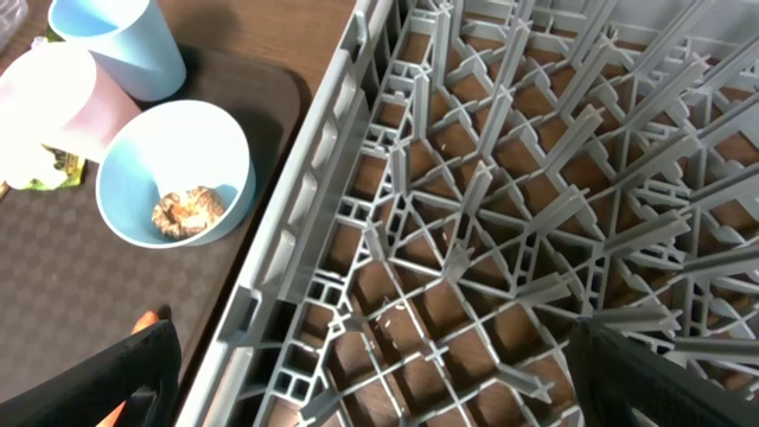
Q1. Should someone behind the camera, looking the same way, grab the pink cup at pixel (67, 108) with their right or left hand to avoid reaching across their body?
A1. left

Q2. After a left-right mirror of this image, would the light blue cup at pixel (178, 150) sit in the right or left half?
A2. right

